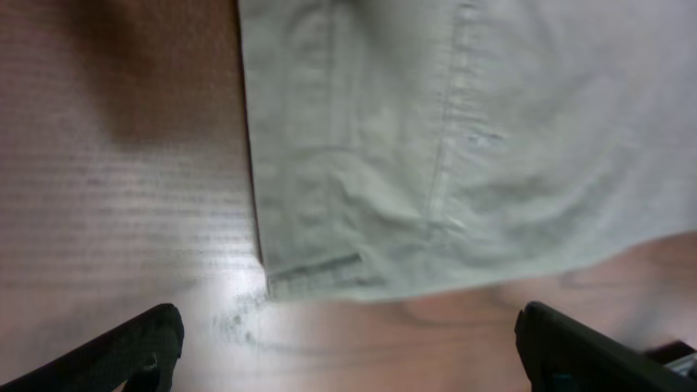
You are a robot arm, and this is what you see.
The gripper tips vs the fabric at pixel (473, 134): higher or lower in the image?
Lower
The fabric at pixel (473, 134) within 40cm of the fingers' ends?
Yep
